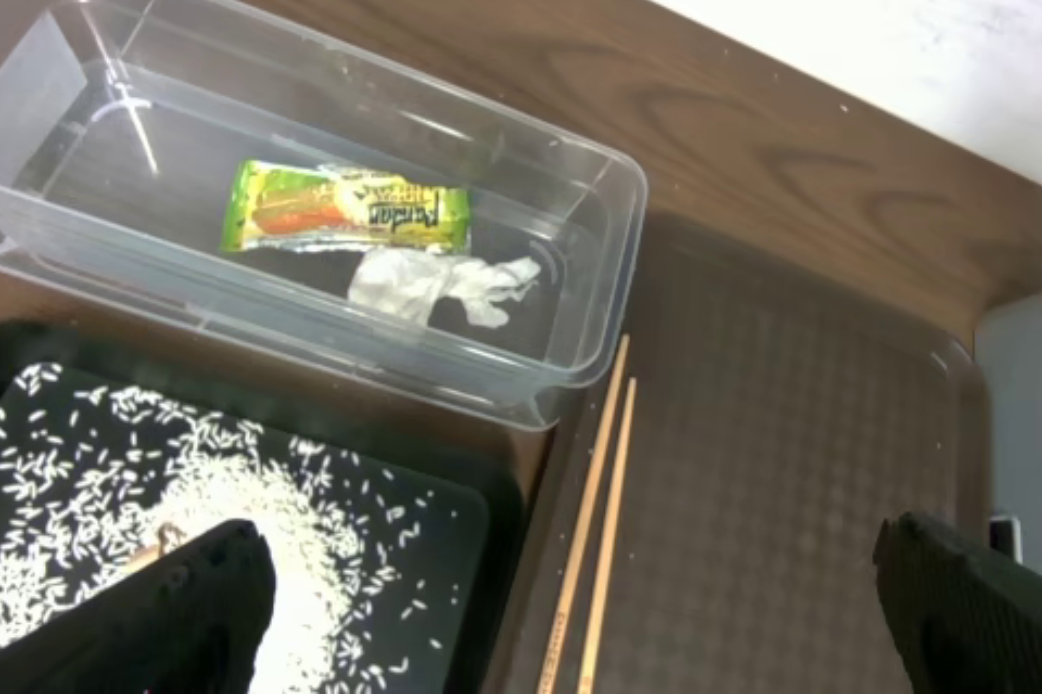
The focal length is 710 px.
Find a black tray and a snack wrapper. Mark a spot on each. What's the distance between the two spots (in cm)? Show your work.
Black tray: pixel (3, 348), depth ≈ 34.4 cm
Snack wrapper: pixel (339, 207), depth ≈ 41.0 cm
Offset in the image plane ≈ 16.5 cm
Depth offset = 41.0 − 34.4 = 6.6 cm
Straight-line distance = √(offset in the image plane² + depth offset²) = √(16.5² + 6.6²) = 17.8 cm
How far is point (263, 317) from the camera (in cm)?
36.0
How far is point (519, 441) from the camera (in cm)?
40.7
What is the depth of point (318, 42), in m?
0.352
